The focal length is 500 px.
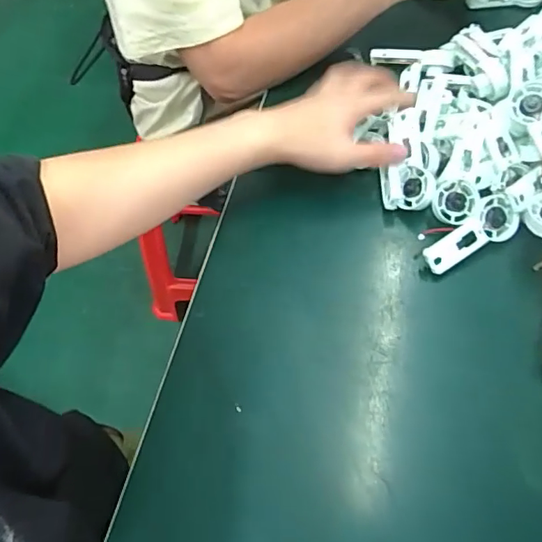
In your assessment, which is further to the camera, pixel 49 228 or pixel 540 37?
pixel 540 37

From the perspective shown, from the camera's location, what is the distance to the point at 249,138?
44.9cm

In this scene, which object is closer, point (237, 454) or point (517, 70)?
point (237, 454)

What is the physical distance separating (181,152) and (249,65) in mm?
188

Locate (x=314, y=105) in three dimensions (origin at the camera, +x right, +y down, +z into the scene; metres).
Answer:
(0.040, -0.153, 0.467)

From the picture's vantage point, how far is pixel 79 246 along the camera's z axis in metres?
0.41

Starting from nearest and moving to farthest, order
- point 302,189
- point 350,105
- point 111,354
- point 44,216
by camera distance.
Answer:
point 44,216 < point 350,105 < point 302,189 < point 111,354

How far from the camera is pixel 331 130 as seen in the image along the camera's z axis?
1.507 feet

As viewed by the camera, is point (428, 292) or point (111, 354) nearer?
point (428, 292)

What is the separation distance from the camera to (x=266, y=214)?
505 mm

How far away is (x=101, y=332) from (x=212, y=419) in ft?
3.42

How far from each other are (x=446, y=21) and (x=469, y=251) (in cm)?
40.4

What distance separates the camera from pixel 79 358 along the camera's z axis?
1291 millimetres

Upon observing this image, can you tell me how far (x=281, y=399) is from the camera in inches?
15.47

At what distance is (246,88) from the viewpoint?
575mm

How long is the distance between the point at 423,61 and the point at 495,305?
29.7 cm

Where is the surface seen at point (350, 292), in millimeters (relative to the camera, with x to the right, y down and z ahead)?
(71, 19, 447)

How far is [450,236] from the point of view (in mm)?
437

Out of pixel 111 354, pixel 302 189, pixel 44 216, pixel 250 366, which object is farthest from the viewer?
pixel 111 354

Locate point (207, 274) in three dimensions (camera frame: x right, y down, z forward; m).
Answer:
(-0.058, 0.003, 0.460)

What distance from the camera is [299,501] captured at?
360mm

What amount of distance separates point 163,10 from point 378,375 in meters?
0.41

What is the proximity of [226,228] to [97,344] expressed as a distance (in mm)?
955
